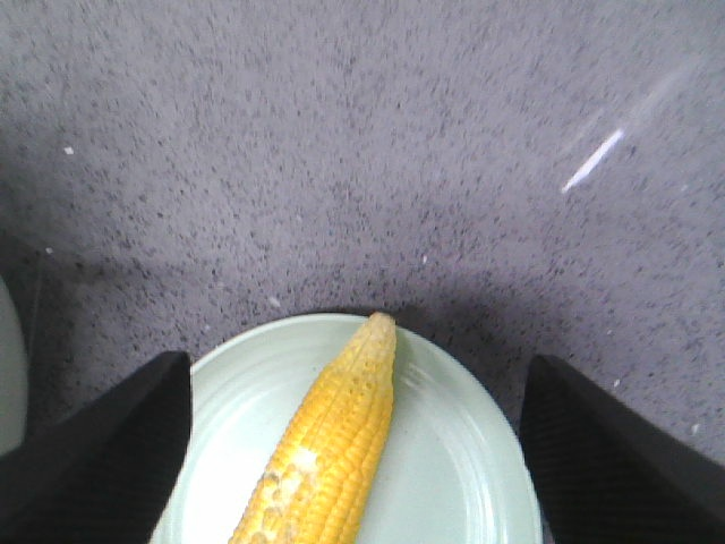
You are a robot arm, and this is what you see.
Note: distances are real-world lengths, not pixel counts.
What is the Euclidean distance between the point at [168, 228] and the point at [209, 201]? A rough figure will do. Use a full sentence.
The point at [209, 201] lies at a distance from the point at [168, 228] of about 26 millimetres.

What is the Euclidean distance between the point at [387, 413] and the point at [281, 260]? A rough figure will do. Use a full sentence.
The point at [281, 260] lies at a distance from the point at [387, 413] of about 98 millimetres.

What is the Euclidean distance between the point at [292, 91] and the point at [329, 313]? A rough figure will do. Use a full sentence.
The point at [329, 313] lies at a distance from the point at [292, 91] of about 134 millimetres.

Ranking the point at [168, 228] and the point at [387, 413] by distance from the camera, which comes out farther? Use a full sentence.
Of the point at [168, 228] and the point at [387, 413], the more remote from the camera is the point at [168, 228].

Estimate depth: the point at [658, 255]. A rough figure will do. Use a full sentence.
The camera is separated from the point at [658, 255] by 320 millimetres.

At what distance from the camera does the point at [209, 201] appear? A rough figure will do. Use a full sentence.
The estimated depth of the point at [209, 201] from the camera is 310 millimetres.

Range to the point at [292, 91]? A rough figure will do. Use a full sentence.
Measured from the camera, the point at [292, 91] is 331 millimetres away.

